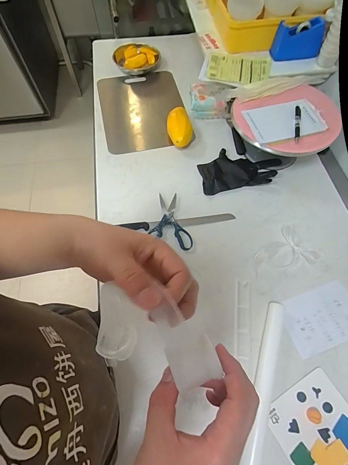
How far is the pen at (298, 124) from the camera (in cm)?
66.7
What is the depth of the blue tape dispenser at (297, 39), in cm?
76.2
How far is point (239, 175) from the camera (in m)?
0.764
